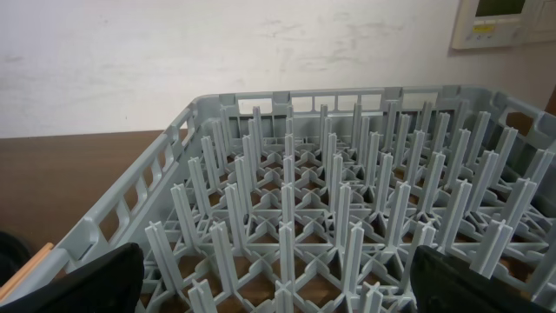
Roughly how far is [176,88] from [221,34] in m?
0.148

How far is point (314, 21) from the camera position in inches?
20.61

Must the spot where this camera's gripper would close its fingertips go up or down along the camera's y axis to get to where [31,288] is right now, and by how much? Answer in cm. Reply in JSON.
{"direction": "down", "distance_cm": 4.8}

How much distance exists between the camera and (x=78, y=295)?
0.065 m

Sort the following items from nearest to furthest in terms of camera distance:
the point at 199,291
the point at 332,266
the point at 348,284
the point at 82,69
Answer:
the point at 199,291
the point at 348,284
the point at 332,266
the point at 82,69

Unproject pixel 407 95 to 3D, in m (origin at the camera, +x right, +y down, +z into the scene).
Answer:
(0.258, -0.119, 0.550)

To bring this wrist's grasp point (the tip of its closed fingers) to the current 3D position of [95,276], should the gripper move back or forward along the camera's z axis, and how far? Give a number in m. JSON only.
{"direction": "back", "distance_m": 0.024}

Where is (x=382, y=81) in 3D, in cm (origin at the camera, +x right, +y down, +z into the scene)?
(22.0, -15.3, 57.7)

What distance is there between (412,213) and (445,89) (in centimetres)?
27.3

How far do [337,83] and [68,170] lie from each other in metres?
0.537

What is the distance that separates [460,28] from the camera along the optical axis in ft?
1.690

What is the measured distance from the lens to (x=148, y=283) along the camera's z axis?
0.264 m

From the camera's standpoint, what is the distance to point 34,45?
553 mm

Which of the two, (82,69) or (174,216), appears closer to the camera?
(174,216)

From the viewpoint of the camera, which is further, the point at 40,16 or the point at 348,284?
the point at 40,16

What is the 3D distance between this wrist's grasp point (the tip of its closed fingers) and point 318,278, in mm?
203

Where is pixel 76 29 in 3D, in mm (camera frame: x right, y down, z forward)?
(-383, -243, 538)

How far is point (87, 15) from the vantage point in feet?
1.724

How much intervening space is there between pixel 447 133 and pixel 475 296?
0.478 m

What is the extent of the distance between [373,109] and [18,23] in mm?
687

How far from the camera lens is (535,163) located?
315mm

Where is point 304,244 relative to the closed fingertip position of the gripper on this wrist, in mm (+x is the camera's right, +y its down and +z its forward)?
(31, 58, 201)

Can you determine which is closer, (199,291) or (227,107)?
(199,291)

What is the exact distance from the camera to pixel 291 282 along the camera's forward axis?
0.246 meters

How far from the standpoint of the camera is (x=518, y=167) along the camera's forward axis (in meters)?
0.381

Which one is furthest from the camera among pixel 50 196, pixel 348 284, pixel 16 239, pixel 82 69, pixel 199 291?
pixel 82 69

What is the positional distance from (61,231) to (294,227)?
0.305 metres
